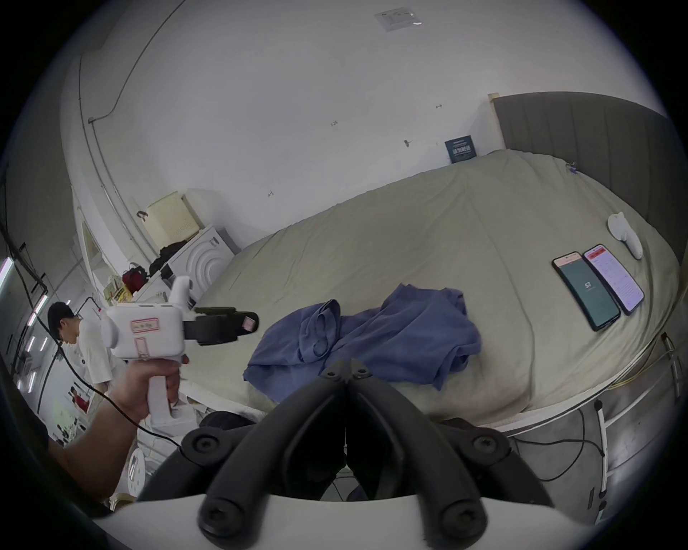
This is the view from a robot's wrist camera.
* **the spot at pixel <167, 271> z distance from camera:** 1.053 meters
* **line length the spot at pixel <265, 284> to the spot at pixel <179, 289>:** 0.541 meters
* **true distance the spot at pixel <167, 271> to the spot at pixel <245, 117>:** 1.173 meters
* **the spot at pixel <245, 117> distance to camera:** 0.989 meters
